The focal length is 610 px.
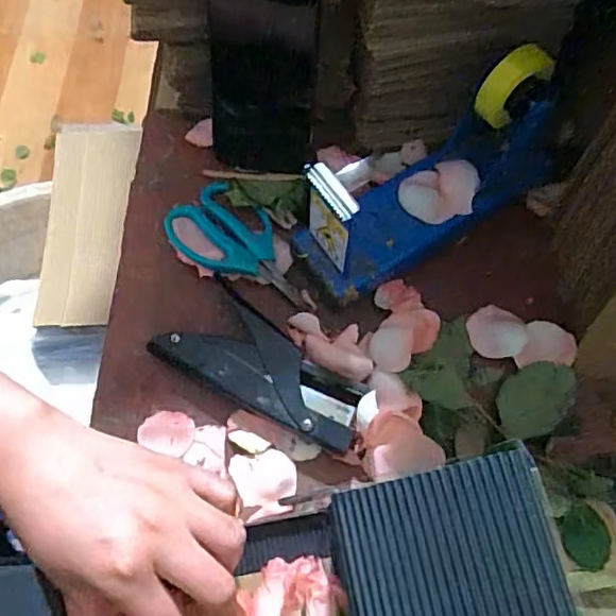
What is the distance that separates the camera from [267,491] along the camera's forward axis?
0.399 meters

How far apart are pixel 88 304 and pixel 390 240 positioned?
0.309 meters

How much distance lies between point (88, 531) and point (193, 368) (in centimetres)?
14.6

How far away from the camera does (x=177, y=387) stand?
1.407ft

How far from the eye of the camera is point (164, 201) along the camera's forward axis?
0.496 metres

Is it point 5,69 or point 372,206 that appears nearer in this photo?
point 372,206

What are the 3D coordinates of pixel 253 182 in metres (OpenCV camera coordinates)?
(-0.044, -0.102, 0.491)

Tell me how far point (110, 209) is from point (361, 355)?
32.6cm

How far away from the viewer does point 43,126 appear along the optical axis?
155.1cm

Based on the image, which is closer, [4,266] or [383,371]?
[383,371]

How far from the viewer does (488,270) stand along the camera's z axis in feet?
1.495

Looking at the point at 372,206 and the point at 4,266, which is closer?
the point at 372,206

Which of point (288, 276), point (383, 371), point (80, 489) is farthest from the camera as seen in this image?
point (288, 276)

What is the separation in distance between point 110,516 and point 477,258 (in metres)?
0.308

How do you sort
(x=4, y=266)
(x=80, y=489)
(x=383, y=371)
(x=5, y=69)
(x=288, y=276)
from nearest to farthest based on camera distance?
(x=80, y=489)
(x=383, y=371)
(x=288, y=276)
(x=4, y=266)
(x=5, y=69)

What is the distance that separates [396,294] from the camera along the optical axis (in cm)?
44.7

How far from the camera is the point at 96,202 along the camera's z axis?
613 millimetres

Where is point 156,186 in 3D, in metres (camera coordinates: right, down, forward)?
(-0.125, -0.101, 0.502)

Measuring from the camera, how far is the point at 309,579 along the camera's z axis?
0.299 metres

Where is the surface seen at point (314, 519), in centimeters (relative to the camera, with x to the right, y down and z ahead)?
(0.4, 13.1, 37.4)

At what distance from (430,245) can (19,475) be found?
1.001ft

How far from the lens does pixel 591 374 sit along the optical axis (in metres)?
0.424

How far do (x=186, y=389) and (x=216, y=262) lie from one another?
0.315ft
